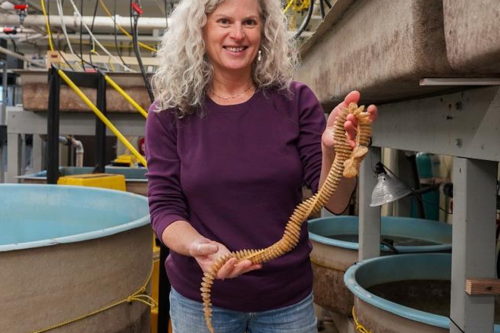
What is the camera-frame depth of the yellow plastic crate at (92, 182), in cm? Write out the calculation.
Edge pixels: (59, 177), (125, 184)
Real size across the line of sight ≈ 35.0 cm
Apparent size = √((125 - 59)² + (184 - 177)²) = 66 px
Focal length ≈ 520 px
Depth = focal length · real size / apparent size = 520 · 35.0 / 66 = 275.8 cm
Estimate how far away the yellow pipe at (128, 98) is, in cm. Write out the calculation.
Edge pixels: (103, 75), (147, 116)
Real size across the line of sight ≈ 32.0 cm
Apparent size = √((147 - 103)² + (116 - 75)²) = 60 px
Depth = focal length · real size / apparent size = 520 · 32.0 / 60 = 277.3 cm
